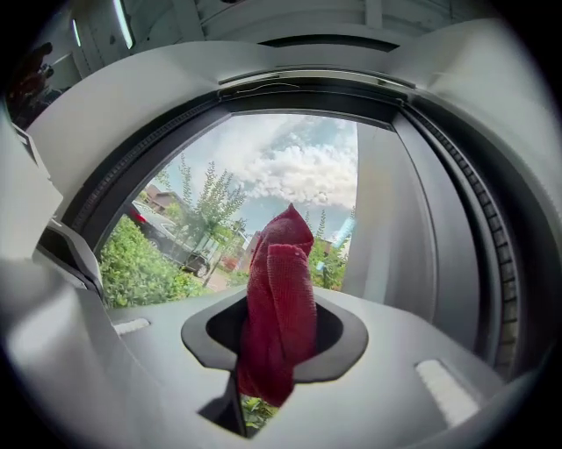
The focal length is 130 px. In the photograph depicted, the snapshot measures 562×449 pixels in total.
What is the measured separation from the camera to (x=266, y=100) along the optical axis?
38.1 centimetres

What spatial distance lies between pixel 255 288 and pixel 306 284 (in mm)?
32

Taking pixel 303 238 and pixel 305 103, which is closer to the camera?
pixel 303 238

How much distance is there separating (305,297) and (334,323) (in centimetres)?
1.9

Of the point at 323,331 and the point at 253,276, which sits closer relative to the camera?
the point at 323,331

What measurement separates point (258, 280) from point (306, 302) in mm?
32

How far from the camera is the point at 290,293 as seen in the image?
0.06 metres

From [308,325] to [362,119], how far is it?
0.55 metres

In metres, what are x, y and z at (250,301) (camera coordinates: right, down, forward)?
(-0.017, 0.047, 0.071)

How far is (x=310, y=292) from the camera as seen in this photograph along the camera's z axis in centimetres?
6.4

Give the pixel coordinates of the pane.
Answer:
(264, 167)

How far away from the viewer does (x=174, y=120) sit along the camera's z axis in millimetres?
293

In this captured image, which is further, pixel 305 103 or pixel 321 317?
pixel 305 103

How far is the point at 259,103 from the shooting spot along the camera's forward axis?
404 mm

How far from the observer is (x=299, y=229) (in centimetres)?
10.7

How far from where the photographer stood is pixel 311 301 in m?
0.06

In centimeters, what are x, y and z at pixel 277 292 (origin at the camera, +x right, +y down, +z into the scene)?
(-0.2, 3.7, 6.5)

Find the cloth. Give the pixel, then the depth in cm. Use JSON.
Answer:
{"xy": [279, 308], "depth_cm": 6.0}

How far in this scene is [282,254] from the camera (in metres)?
0.07
